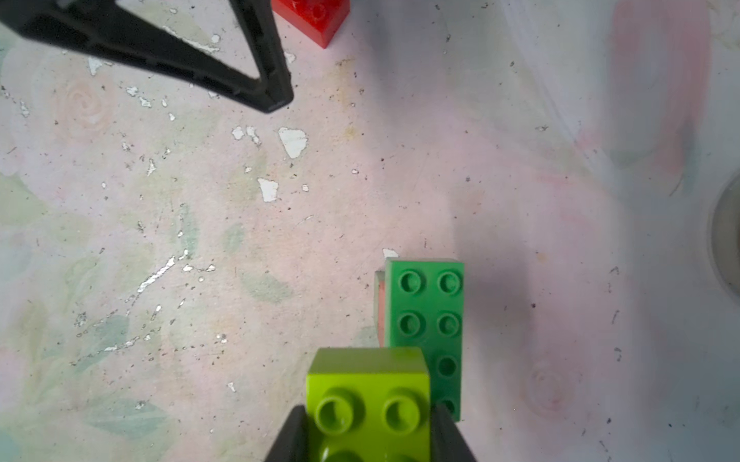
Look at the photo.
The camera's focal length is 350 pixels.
If you measured straight from the spot at pixel x=481, y=301 to the lime brick located at x=370, y=440 with a ruler, what would you get? Reply in plain English.

Around 7.3 inches, point to point.

Along the viewing direction, how far away is the lime brick located at x=370, y=440? Reply in plain English.

3.2 inches.

please estimate depth for the spot at pixel x=97, y=106
Reply in plain English.

Approximately 9.0 inches.

What's the camera's distance to the spot at pixel x=481, y=301? Reply in plain English.

9.8 inches from the camera.

Who's farther from the camera here, the spot at pixel x=91, y=15 or the spot at pixel x=425, y=201? Reply in plain English.

Looks like the spot at pixel x=425, y=201.

Along the viewing direction, how far away is the spot at pixel x=521, y=217? Reply in plain English.

Roughly 9.9 inches from the viewpoint.

How far apart, point to point, are the spot at pixel x=551, y=441 and the spot at pixel x=91, y=15? Reply in plain English.

About 12.9 inches, straight-line.

